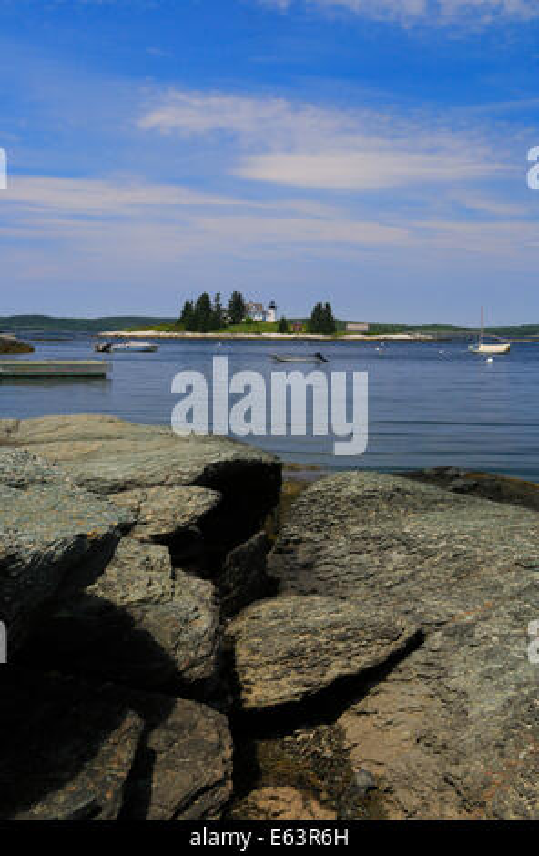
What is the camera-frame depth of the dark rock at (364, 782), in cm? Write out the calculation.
Edges: (364, 770), (364, 795)
True size across the view ≈ 19.4 cm
Size in pixels = 795 - 770 = 25 px
Focal length ≈ 740 px
Depth = focal length · true size / size in pixels = 740 · 19.4 / 25 = 574.2 cm
